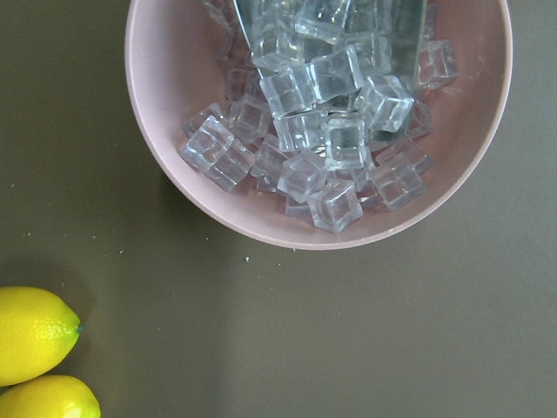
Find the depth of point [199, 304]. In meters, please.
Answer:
0.322
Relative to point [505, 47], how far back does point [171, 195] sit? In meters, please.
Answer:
0.104
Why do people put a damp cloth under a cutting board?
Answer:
It keeps the board from slipping while they chop.
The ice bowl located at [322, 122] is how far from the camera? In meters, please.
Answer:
0.222
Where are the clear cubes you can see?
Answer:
In the pink bowl
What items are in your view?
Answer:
Pink bowl, clear cubes, metallic object, two lemons
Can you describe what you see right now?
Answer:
A pink bowl of clear ice-like cubes with a metallic object in it sits on a grey-brown surface, with two yellow lemons at the lower left.
